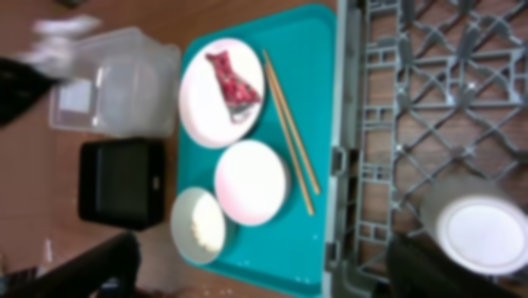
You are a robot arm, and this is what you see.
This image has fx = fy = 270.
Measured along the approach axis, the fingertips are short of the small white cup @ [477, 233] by 7.6 cm.
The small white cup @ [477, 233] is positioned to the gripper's right.
